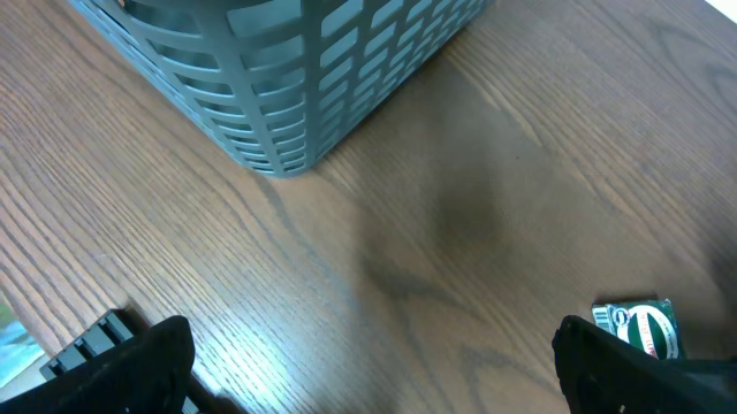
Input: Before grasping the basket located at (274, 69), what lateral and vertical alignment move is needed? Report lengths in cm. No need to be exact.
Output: The offset is 4 centimeters left and 6 centimeters up.
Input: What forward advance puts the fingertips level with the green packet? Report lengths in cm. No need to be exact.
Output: It's 18 centimeters.
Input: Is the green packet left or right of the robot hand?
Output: Right for the green packet.
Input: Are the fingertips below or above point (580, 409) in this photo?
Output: In the photo, the fingertips are above point (580, 409).
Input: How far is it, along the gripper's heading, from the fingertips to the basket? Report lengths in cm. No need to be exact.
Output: The basket is 10 centimeters ahead.
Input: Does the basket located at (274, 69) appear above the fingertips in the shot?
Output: Yes.
